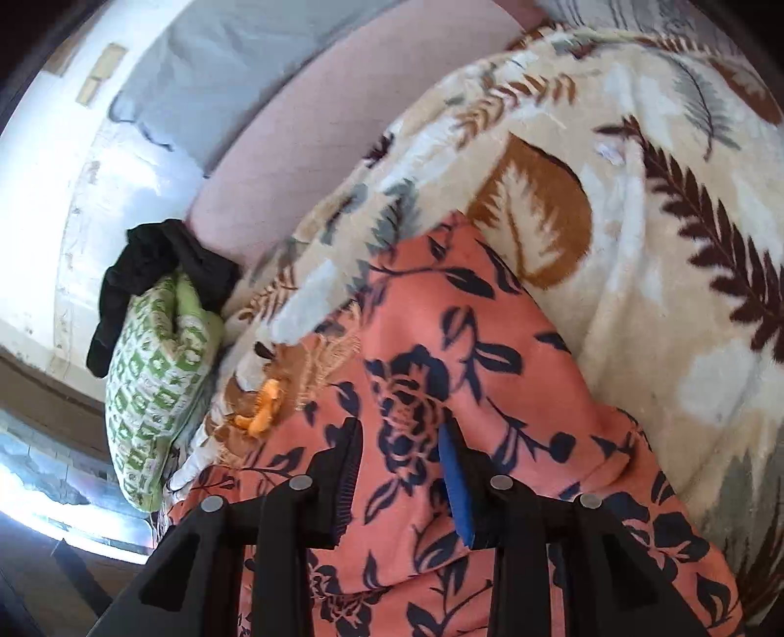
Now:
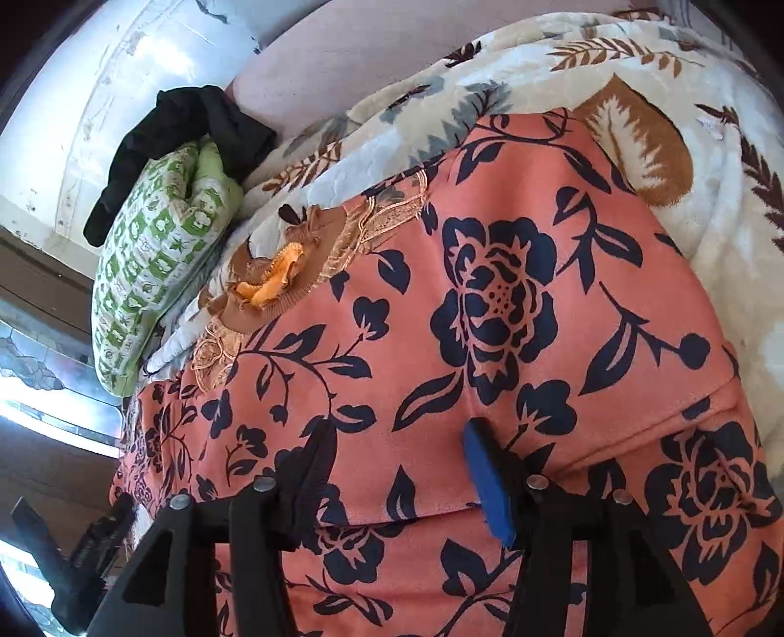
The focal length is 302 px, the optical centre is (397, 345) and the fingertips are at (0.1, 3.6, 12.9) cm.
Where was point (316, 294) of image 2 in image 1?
[294, 423]
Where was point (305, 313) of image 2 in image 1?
[287, 438]
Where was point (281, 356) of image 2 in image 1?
[273, 472]
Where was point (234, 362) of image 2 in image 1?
[237, 477]
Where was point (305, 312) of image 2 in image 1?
[287, 437]
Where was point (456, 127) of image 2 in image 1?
[379, 246]
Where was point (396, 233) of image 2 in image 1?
[344, 366]
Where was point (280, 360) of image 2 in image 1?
[271, 475]
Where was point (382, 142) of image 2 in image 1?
[323, 274]
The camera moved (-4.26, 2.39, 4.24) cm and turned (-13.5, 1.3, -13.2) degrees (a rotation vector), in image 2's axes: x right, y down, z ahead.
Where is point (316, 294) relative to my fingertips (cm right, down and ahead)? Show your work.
In image 1: (294, 423)
Lens distortion: too large to triangulate
Depth by eye ≈ 18.2 cm
Right of the camera ≈ -5.0 cm
Down from the camera ≈ -3.2 cm
Offset = (right, down, depth) - fingertips = (-5.0, -3.2, 18.2) - (0.1, 3.6, 12.9) = (-5.1, -6.8, 5.3) cm
Between the fingers? no
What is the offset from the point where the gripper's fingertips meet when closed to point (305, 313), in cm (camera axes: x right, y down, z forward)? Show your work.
In image 1: (287, 438)
Lens distortion: too large to triangulate
Depth by eye ≈ 17.8 cm
Right of the camera ≈ -5.6 cm
Down from the camera ≈ -1.9 cm
Offset = (right, down, depth) - fingertips = (-5.6, -1.9, 17.8) - (0.1, 3.6, 12.9) = (-5.7, -5.5, 4.9) cm
Between the fingers? no
